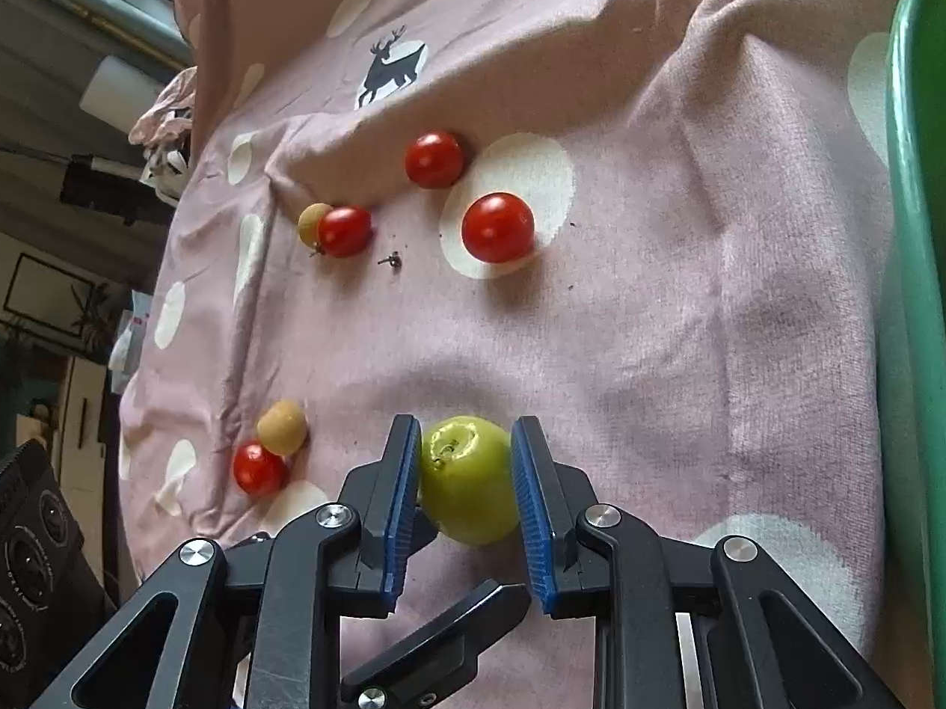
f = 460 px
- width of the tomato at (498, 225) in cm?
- Around 3 centimeters
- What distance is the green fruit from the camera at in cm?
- Around 12 centimeters
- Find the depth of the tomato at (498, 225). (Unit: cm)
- Around 17 centimeters
